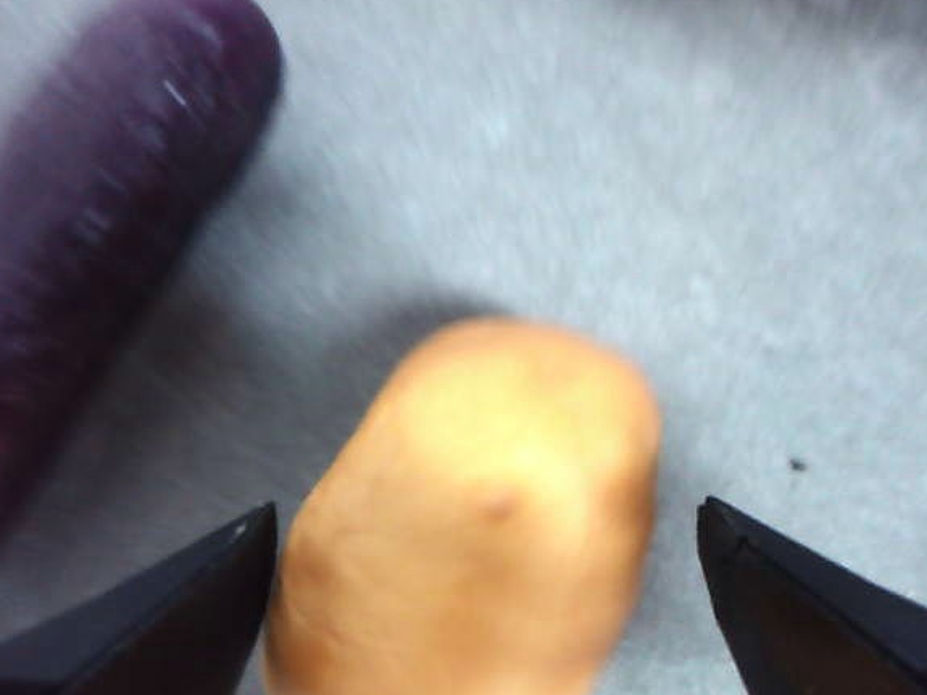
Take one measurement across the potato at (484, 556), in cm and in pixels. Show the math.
Actual size ~ 5.6 cm
Edges: (295, 517), (639, 588)
Size in pixels = sqrt((639 - 295)**2 + (588 - 517)**2) = 351 px
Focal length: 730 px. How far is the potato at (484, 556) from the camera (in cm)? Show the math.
Depth = focal length * actual size / size in pixels = 730 * 5.6 / 351 = 11.6 cm
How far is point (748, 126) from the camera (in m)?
0.172
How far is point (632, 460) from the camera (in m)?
0.120
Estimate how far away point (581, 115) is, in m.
0.174
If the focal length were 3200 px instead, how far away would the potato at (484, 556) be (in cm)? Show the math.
Depth = focal length * actual size / size in pixels = 3200 * 5.6 / 351 = 51.1 cm
